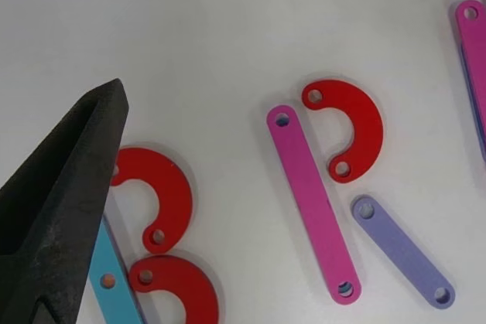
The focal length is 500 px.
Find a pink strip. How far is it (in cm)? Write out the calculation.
Location: (300, 168)
Opposite edges: (277, 106), (349, 302)
Size in the image = sqrt((349 - 277)**2 + (302 - 106)**2) = 209 px
Physical size ~ 13.1 cm
Distance from the camera = focal length * physical size / size in the image = 500 * 13.1 / 209 = 31.3 cm
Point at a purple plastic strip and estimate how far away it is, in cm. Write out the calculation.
Location: (421, 273)
Opposite edges: (356, 199), (449, 305)
Size in the image = sqrt((449 - 356)**2 + (305 - 199)**2) = 141 px
Physical size ~ 8.9 cm
Distance from the camera = focal length * physical size / size in the image = 500 * 8.9 / 141 = 31.6 cm
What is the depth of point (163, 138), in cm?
32.5
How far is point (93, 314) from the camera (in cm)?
31.0
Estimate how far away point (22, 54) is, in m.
0.329
